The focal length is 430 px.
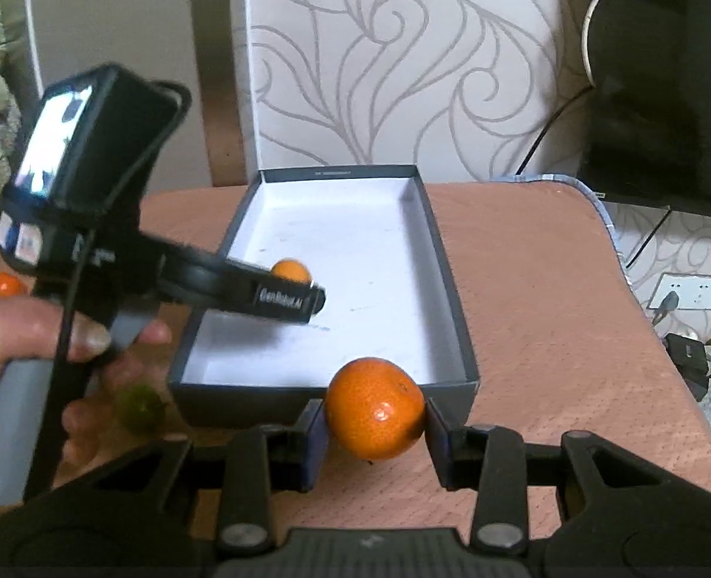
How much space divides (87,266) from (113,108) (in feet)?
0.177

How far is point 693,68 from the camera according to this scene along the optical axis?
394 millimetres

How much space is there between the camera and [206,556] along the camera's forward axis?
50 millimetres

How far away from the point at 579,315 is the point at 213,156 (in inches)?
19.11

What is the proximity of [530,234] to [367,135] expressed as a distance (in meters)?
0.283

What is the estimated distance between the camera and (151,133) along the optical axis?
131 millimetres

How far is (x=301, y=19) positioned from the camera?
19.40 inches

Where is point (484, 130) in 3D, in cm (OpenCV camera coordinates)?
(18.2, -22.7, 57.3)

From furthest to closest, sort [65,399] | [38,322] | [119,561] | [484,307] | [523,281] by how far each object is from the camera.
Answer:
1. [523,281]
2. [484,307]
3. [65,399]
4. [38,322]
5. [119,561]

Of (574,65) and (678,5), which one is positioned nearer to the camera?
(678,5)

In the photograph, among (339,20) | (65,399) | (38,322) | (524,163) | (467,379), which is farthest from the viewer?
(524,163)

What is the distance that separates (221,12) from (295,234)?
0.995ft

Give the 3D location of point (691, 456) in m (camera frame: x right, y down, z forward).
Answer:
(0.219, 0.108, 0.206)

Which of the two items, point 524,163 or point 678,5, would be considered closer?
point 678,5

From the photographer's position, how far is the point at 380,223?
42.7 centimetres

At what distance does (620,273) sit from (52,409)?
468mm

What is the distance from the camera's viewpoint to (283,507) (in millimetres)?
201

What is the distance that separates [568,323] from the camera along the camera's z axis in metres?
0.314

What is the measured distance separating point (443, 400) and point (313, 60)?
0.488 meters

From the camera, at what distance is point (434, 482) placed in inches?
8.28

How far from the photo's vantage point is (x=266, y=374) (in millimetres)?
278

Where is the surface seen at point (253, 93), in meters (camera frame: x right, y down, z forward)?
(-0.145, -0.274, 0.556)

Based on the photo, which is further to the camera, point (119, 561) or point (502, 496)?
point (502, 496)
